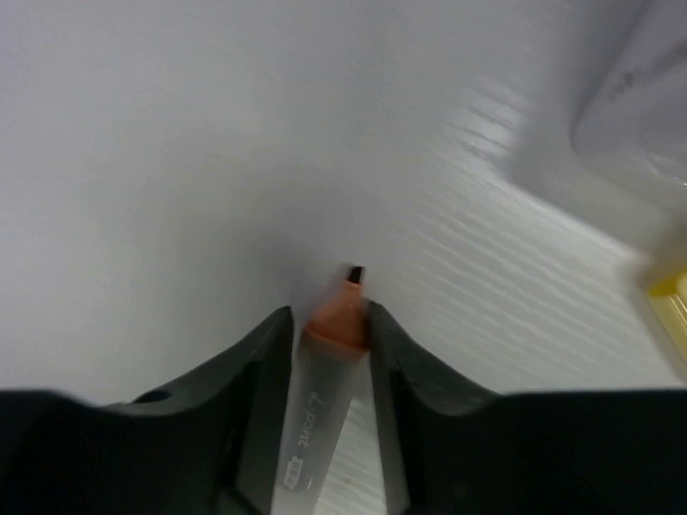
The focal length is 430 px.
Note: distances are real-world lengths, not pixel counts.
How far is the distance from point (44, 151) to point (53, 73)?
0.028 m

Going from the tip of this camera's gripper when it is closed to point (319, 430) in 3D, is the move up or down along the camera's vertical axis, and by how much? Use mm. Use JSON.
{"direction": "down", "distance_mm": 39}

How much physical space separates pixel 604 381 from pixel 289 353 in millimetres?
106

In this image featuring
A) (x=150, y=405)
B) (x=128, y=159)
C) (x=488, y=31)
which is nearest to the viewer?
(x=150, y=405)

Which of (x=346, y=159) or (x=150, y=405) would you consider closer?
(x=150, y=405)

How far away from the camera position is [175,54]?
0.465 ft

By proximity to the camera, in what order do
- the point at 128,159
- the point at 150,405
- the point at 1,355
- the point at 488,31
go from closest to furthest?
the point at 150,405, the point at 488,31, the point at 128,159, the point at 1,355

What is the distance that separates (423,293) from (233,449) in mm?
85

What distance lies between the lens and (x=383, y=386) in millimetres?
109

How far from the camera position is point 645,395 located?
34 mm

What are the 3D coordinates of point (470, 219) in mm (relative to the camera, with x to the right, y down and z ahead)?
(41, -13, 138)

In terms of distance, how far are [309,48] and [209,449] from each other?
0.397ft

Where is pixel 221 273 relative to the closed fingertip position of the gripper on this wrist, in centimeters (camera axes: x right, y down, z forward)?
(-3.9, -1.5, 0.3)

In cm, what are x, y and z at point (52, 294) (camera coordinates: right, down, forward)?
(-11.4, 1.3, 16.3)

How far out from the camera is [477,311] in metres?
0.142

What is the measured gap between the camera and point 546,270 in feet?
0.450

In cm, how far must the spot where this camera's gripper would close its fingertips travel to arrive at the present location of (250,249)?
3.6

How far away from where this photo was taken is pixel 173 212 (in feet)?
0.495

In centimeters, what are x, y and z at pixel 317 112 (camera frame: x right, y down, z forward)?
(-0.9, -4.9, 13.9)

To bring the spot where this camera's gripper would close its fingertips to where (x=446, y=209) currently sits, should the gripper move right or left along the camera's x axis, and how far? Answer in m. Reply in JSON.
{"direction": "right", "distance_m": 0.038}

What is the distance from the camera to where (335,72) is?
136 mm

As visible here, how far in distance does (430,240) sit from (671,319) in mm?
79

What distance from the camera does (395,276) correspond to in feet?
0.473

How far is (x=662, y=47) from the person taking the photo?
0.339ft

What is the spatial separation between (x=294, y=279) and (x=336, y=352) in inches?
1.16

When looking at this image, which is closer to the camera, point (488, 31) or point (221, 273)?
point (488, 31)

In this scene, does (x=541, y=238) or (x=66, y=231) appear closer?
(x=541, y=238)
